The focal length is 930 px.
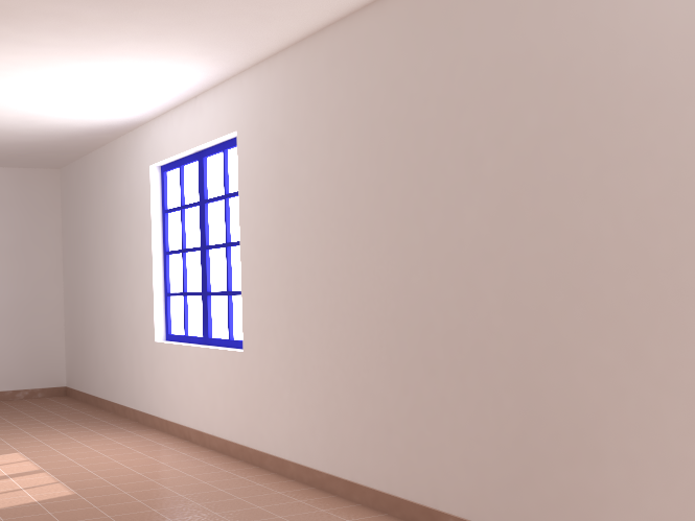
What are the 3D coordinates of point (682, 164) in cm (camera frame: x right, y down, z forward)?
(106, -30, 305)

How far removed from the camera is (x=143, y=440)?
684cm

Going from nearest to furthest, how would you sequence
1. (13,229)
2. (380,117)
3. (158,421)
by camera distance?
1. (380,117)
2. (158,421)
3. (13,229)

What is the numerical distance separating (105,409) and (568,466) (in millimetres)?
6055

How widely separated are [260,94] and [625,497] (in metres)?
3.38

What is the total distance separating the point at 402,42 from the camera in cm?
437

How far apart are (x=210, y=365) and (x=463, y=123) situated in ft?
10.2

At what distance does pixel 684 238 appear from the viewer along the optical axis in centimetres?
305

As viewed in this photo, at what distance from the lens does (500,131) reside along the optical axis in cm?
380

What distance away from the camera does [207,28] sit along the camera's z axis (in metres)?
4.88

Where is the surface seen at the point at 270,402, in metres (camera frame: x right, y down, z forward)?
(-0.47, 0.87, 5.62)

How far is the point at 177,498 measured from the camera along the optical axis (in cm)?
489

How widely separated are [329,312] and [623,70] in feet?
7.27

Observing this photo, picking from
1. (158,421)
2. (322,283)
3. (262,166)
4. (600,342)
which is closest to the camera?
(600,342)

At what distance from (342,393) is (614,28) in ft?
7.80

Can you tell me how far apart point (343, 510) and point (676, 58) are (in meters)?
2.65

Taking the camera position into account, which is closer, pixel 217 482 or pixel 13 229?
pixel 217 482

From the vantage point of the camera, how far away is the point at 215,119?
247 inches

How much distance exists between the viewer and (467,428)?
3.99 metres

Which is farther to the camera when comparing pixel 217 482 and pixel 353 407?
pixel 217 482

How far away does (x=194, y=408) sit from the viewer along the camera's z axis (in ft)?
21.9

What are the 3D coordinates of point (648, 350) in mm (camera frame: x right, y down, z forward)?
(999, 301, 3175)

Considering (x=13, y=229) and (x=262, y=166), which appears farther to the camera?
(x=13, y=229)
